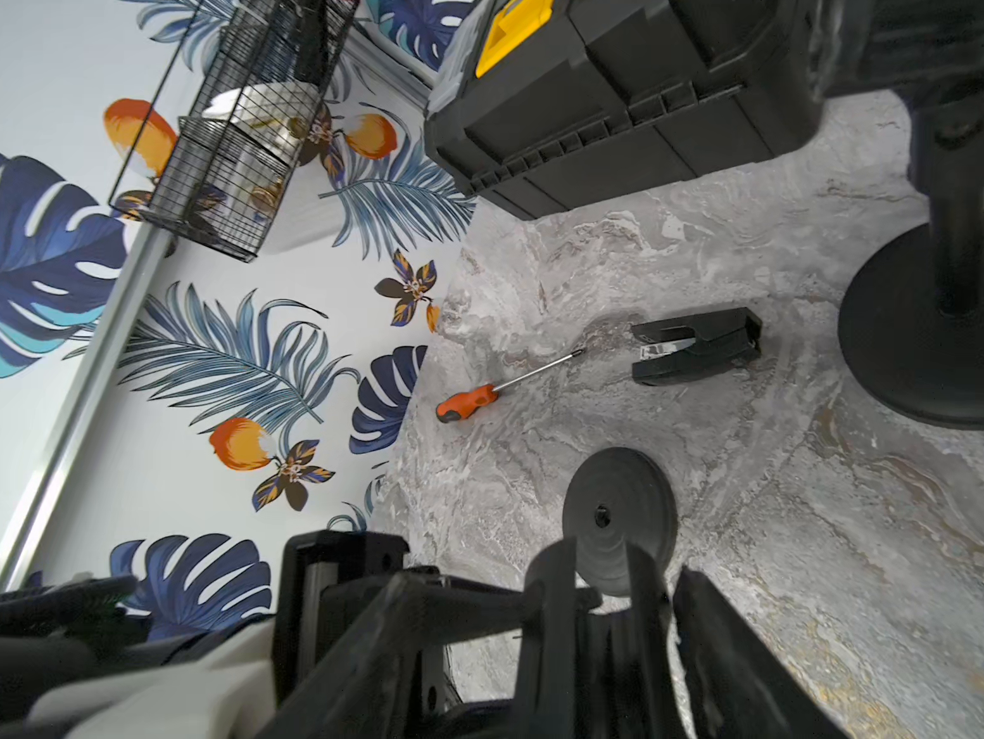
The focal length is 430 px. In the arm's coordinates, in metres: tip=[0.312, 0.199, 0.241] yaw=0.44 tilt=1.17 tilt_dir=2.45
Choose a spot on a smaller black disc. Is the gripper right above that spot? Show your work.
Smaller black disc: pixel (620, 511)
Spot straight below the gripper: (847, 612)
Error right in the image ≈ -0.137 m
Error up in the image ≈ 0.067 m
Image right, in the arm's axes = (cos(yaw), sin(yaw)) = (cos(0.44), sin(0.44)) = (0.905, 0.426)
Image up, in the arm's axes = (-sin(yaw), cos(yaw)) = (-0.426, 0.905)
Move = error right × image right + error up × image up = -0.137 × (0.905, 0.426) + 0.067 × (-0.426, 0.905) = (-0.153, 0.002) m
Target = tip + move = (0.312, 0.199) + (-0.153, 0.002) = (0.159, 0.201) m
Distance to move = √((-0.153)² + 0.002²) = 0.153 m
Lined up (within 0.02 m)? 0.153 ≥ 0.02, so no
